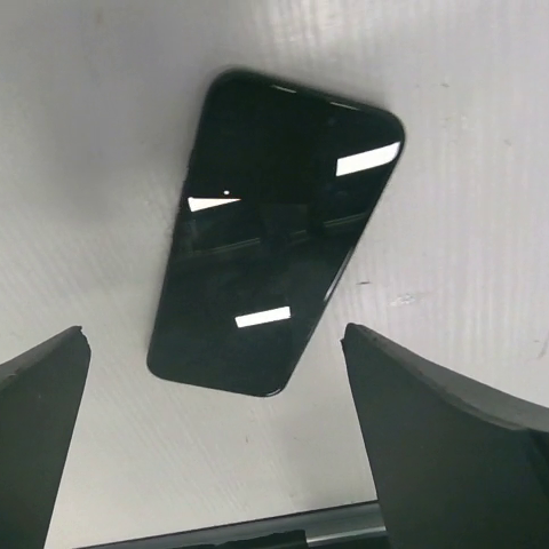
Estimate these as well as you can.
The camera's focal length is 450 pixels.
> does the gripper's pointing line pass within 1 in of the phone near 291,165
no
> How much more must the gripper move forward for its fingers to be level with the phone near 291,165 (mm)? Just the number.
52
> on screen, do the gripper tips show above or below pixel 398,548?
above
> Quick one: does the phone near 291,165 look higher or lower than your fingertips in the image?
higher
